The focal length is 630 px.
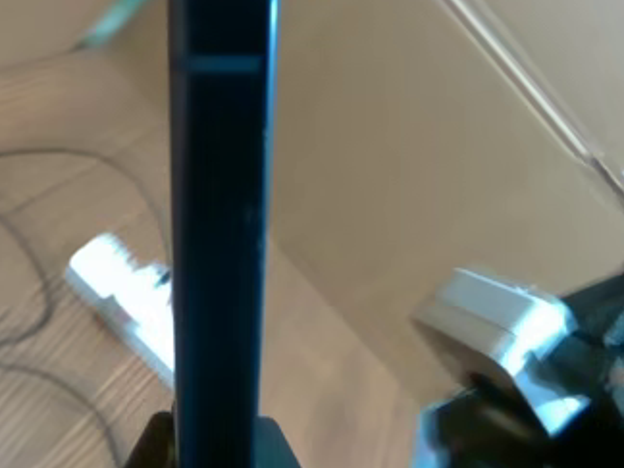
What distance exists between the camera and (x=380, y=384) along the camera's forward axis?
3.403ft

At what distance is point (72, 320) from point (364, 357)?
55.0 cm

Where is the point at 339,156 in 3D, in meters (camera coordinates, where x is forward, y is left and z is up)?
(0.968, -0.039, 0.117)

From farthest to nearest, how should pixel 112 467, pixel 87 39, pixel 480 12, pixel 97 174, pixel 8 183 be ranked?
1. pixel 87 39
2. pixel 480 12
3. pixel 97 174
4. pixel 8 183
5. pixel 112 467

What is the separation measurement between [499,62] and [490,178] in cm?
16.1

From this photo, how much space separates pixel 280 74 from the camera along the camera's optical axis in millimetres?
940

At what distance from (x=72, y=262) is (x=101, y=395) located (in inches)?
5.59

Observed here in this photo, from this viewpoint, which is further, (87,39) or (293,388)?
(87,39)

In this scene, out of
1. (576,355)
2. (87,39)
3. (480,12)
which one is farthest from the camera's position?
(87,39)

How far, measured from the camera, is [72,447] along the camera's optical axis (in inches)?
21.45

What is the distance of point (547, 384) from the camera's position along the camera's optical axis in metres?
0.192

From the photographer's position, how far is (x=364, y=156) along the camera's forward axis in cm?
95.9

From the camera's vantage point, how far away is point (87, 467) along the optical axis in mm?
546

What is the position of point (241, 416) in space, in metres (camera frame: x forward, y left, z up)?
(0.074, 0.008, -0.022)

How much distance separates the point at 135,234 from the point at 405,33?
458 millimetres

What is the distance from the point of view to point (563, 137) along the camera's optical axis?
2.936 ft

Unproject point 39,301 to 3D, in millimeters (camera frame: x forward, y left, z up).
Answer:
(604, 276, -69)

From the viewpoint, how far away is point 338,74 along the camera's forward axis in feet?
3.022

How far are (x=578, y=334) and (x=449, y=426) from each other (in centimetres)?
6.8

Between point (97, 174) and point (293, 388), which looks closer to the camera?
point (97, 174)

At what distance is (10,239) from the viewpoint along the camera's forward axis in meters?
0.619

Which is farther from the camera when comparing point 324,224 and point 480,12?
point 324,224
